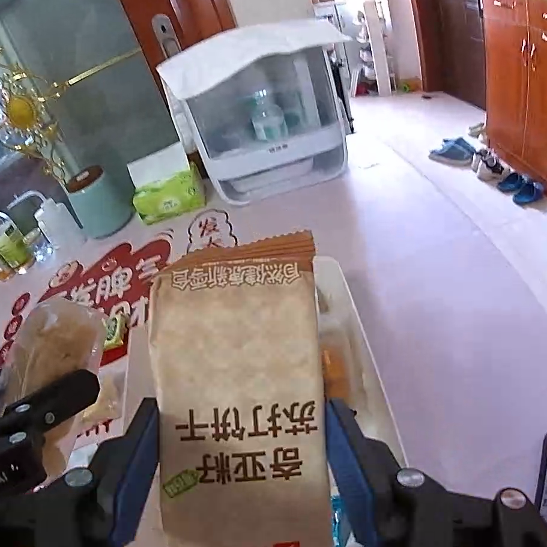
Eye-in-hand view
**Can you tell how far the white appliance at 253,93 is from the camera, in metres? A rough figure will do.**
0.51 metres or so.

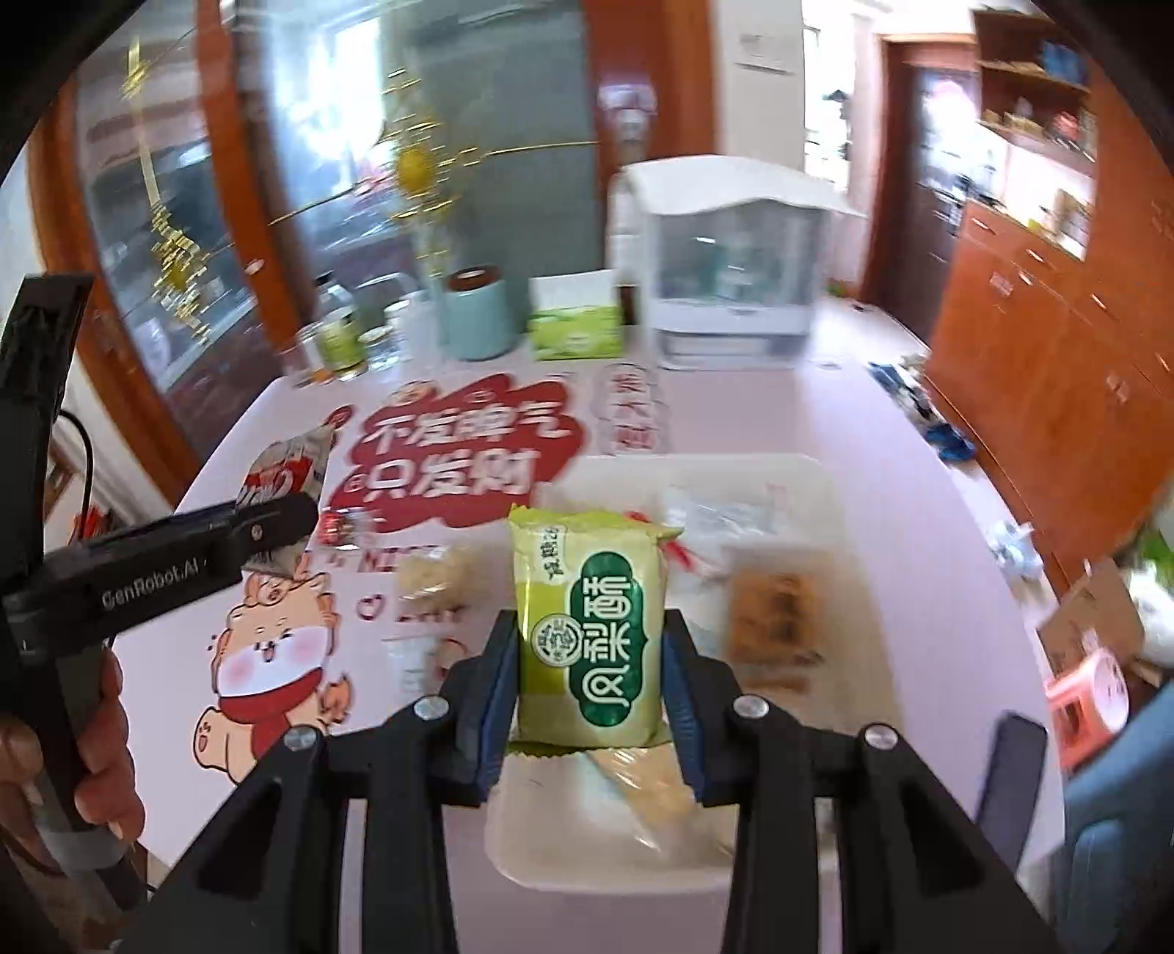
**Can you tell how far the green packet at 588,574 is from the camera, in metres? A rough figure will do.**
0.11 metres or so.

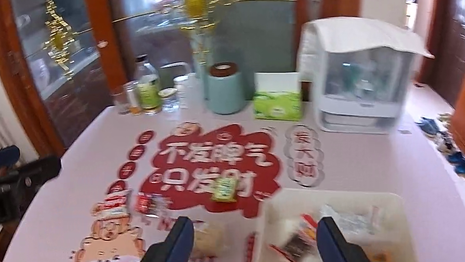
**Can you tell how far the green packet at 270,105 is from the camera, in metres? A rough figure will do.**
0.65 metres or so.

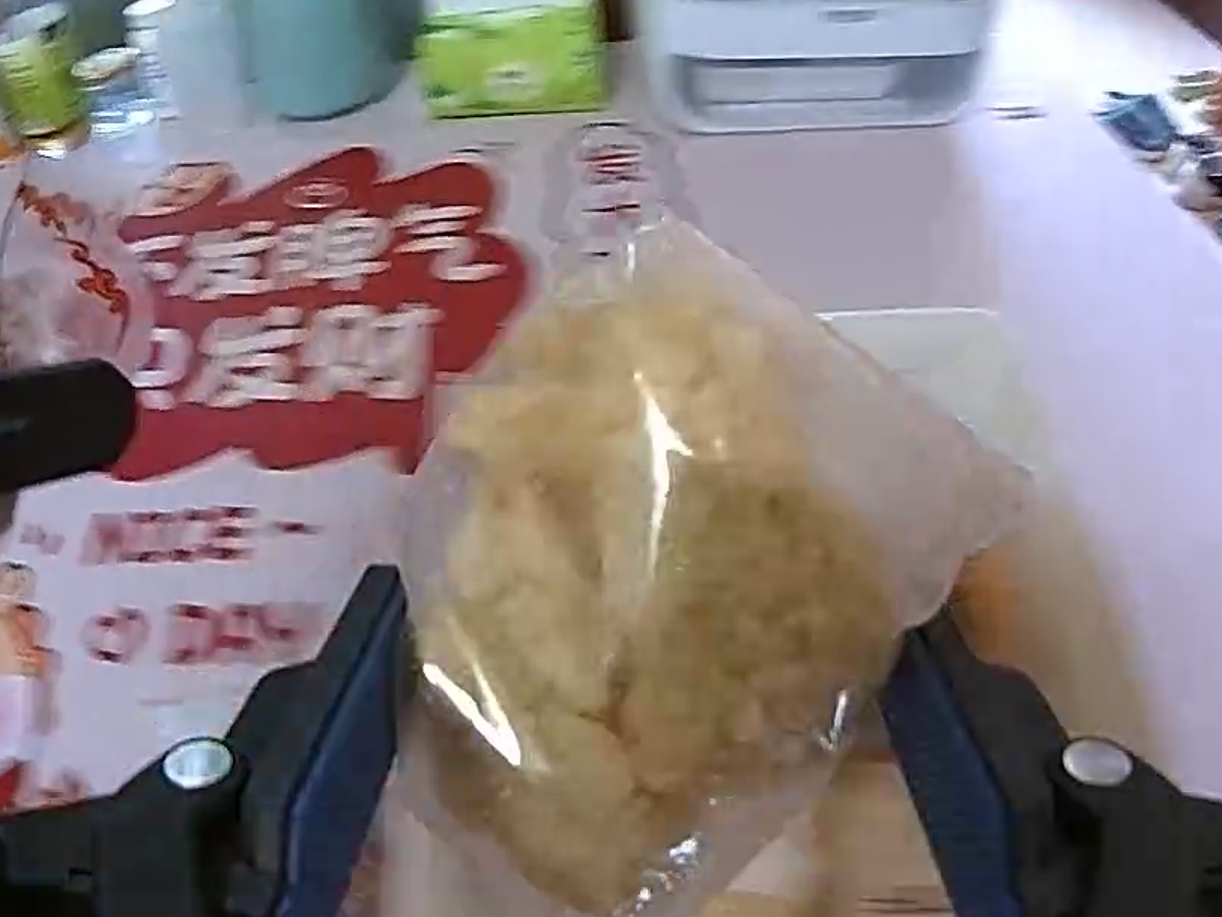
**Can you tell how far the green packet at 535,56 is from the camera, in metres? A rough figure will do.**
0.63 metres or so.

